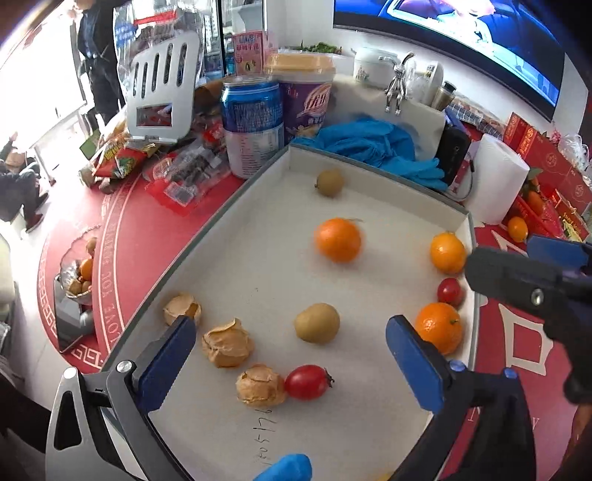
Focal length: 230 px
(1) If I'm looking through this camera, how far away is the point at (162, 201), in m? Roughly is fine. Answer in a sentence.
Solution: The z-distance from the camera to the point at (162, 201) is 0.21 m.
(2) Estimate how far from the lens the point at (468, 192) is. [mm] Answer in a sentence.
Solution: The point at (468, 192) is at a depth of 228 mm.
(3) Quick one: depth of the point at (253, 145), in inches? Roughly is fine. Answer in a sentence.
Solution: Seen from the camera, the point at (253, 145) lies at a depth of 8 in.
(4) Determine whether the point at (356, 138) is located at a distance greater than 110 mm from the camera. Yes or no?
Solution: Yes.
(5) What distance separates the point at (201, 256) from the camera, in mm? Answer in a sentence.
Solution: Looking through the camera, the point at (201, 256) is about 157 mm away.
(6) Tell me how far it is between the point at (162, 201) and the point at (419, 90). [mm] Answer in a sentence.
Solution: The actual distance between the point at (162, 201) and the point at (419, 90) is close to 321 mm.
